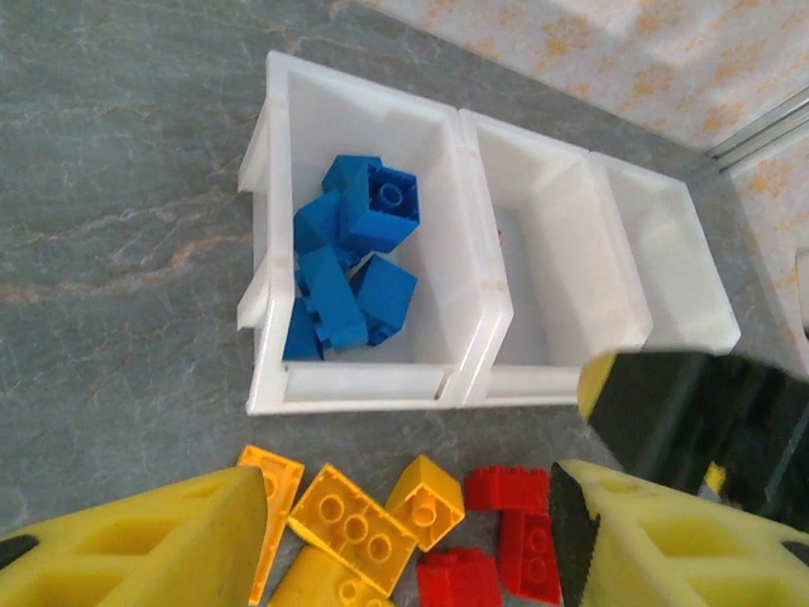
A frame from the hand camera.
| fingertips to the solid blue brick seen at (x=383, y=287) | 20 cm |
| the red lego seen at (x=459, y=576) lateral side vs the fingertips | Right |
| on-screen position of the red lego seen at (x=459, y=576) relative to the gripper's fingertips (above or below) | Below |
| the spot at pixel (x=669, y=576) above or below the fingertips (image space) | Below |
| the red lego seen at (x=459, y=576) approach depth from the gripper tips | 10 cm |
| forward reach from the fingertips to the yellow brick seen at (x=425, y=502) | 12 cm |
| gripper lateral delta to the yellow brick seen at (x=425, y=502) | Right: 1 cm |
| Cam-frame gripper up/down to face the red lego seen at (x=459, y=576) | Down |
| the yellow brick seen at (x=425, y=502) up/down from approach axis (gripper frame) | Down: 14 cm |
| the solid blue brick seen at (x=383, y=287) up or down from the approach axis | Down |
